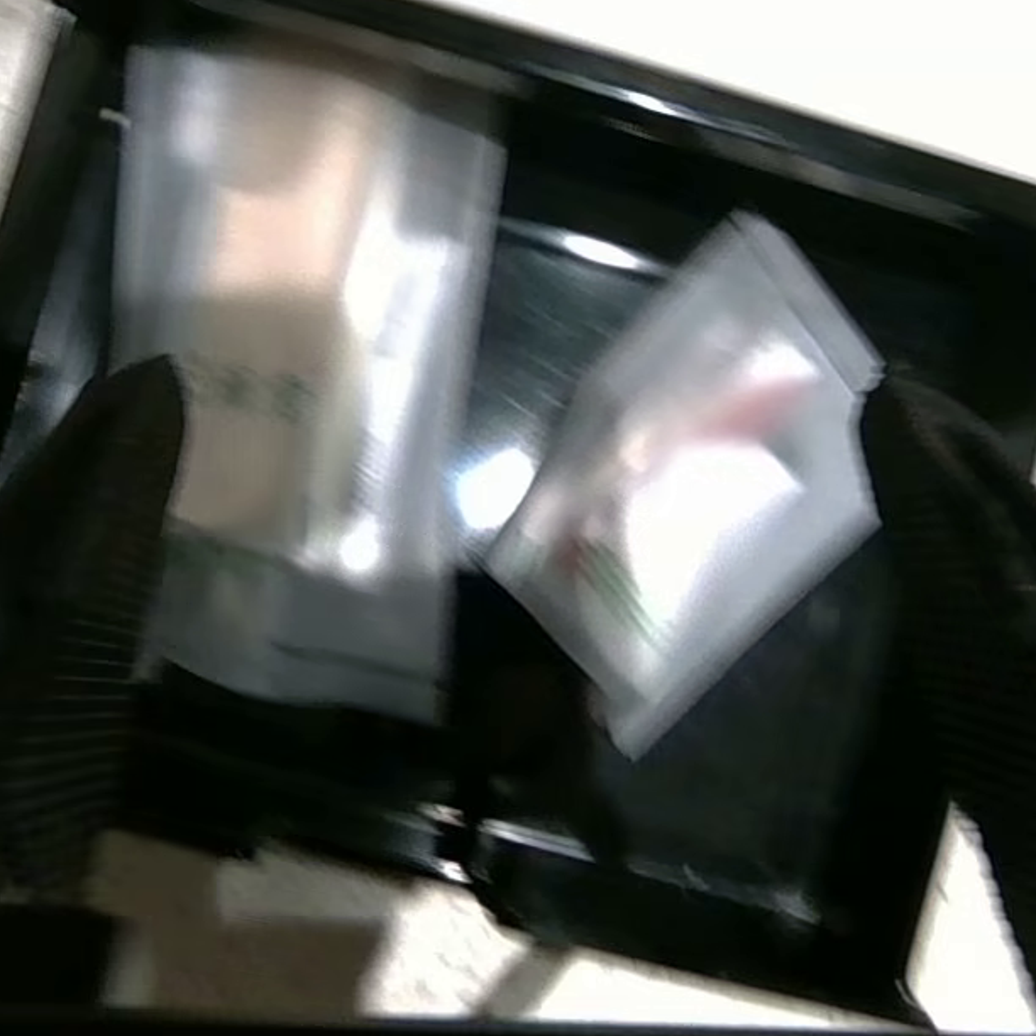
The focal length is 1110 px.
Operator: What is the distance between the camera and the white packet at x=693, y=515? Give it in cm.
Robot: ~22.0 cm
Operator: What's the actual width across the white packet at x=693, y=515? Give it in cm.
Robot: ~9.0 cm
